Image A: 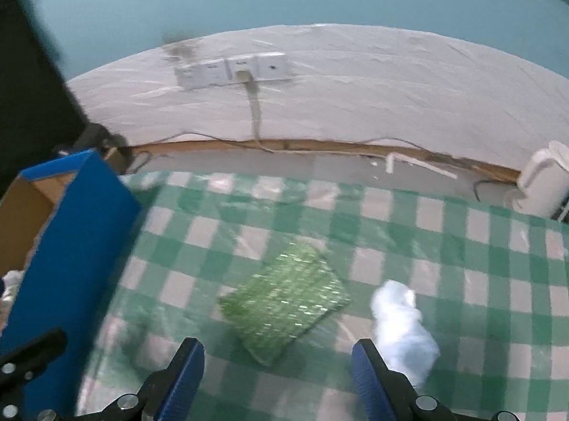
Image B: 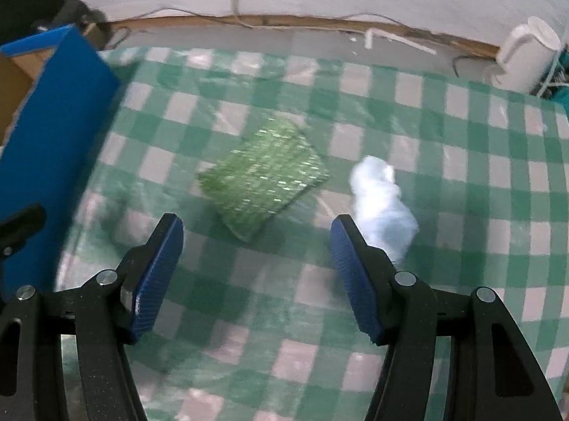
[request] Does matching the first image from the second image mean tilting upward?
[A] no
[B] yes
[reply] [B]
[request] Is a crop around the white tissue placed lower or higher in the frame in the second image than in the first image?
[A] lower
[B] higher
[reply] [B]
